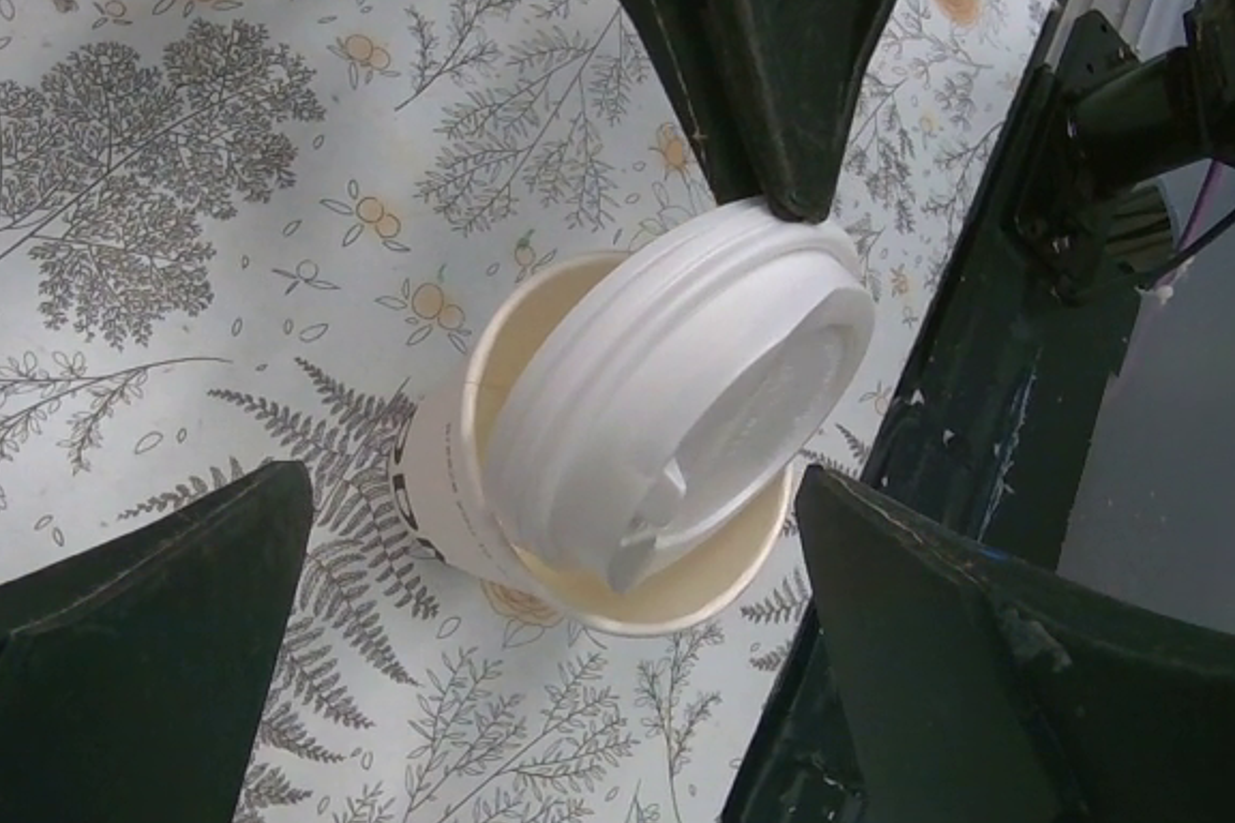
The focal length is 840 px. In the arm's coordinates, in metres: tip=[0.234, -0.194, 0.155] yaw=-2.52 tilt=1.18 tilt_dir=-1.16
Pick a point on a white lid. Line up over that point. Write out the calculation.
White lid: at (687, 380)
Spot straight below the gripper: (554, 484)
Error right in the picture ≈ 0.011 m
Error up in the picture ≈ 0.015 m
Picture right, in the arm's axes = (cos(yaw), sin(yaw)) = (cos(-2.52), sin(-2.52)) = (-0.813, -0.582)
Picture up, in the arm's axes = (-sin(yaw), cos(yaw)) = (0.582, -0.813)
Move = error right × picture right + error up × picture up = 0.011 × (-0.813, -0.582) + 0.015 × (0.582, -0.813) = (0.000, -0.019) m
Target = tip + move = (0.234, -0.194) + (0.000, -0.019) = (0.234, -0.213) m
Length of the move = √(0.000² + (-0.019)²) = 0.019 m
Lined up already (within 0.02 m)? 0.019 < 0.02, so yes
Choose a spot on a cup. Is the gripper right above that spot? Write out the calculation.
Cup: at (657, 609)
Spot straight below the gripper: (554, 484)
Error right in the picture ≈ 0.040 m
Error up in the picture ≈ -0.021 m
Picture right, in the arm's axes = (cos(yaw), sin(yaw)) = (cos(-2.52), sin(-2.52)) = (-0.813, -0.582)
Picture up, in the arm's axes = (-sin(yaw), cos(yaw)) = (0.582, -0.813)
Move = error right × picture right + error up × picture up = 0.040 × (-0.813, -0.582) + (-0.021) × (0.582, -0.813) = (-0.045, -0.006) m
Target = tip + move = (0.234, -0.194) + (-0.045, -0.006) = (0.189, -0.200) m
Length of the move = √((-0.045)² + (-0.006)²) = 0.045 m
Lined up (within 0.02 m)? 0.045 ≥ 0.02, so no
